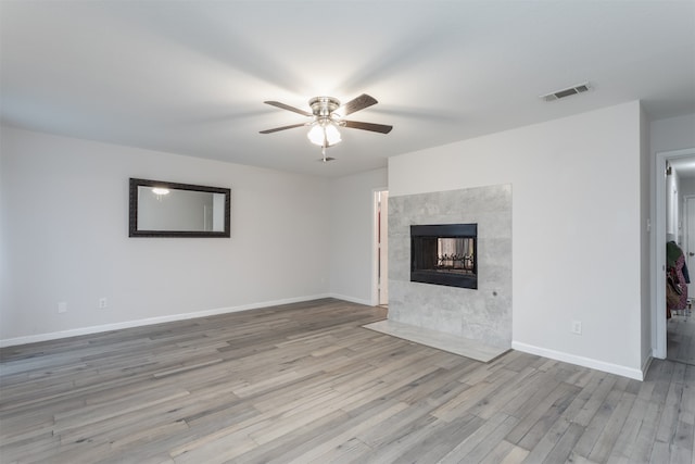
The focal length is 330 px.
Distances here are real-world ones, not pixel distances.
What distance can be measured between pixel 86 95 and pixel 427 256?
4115mm

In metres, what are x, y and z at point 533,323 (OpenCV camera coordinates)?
(1.99, 0.97, 3.55)

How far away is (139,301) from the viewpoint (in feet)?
15.2

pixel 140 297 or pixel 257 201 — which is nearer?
pixel 140 297

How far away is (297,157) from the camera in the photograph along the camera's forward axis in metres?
5.01

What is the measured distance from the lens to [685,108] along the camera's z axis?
10.1 ft

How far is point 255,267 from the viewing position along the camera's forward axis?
5.81 meters

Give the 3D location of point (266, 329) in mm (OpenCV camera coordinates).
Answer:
(-1084, 1309, 4461)

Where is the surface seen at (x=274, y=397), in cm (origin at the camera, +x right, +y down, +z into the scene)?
(-57, 129, 261)

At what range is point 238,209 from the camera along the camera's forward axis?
561cm

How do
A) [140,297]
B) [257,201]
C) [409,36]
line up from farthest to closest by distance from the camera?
[257,201], [140,297], [409,36]

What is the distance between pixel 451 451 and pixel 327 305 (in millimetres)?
4146

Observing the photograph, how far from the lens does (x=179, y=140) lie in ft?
13.8

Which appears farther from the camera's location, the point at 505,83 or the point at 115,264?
the point at 115,264

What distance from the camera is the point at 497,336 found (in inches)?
150

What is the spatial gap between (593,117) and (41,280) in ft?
20.5

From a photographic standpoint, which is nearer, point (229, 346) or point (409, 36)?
point (409, 36)

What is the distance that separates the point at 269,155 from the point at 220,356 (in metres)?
2.86

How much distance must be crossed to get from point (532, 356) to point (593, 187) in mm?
1796

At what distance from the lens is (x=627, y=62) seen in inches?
89.4

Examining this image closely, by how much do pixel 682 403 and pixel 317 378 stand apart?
281 centimetres

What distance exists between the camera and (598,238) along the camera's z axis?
3127 mm

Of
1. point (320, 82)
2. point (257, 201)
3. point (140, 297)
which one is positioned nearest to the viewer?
point (320, 82)
